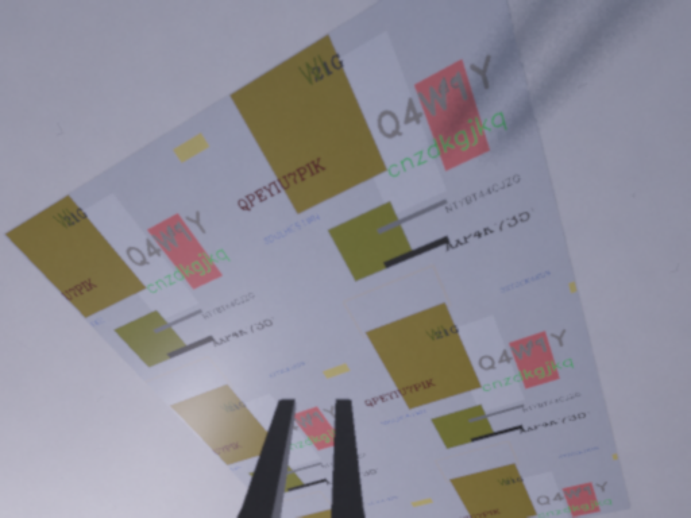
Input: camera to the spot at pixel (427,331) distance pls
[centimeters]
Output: About 14.8 centimeters.
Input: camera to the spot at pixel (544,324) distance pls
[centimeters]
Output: About 14.4 centimeters.
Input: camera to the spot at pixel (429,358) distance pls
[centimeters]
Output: About 15.4 centimeters.
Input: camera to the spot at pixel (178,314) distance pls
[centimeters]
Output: About 15.0 centimeters.
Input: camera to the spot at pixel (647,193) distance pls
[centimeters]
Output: About 11.9 centimeters.
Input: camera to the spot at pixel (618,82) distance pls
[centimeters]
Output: About 10.5 centimeters.
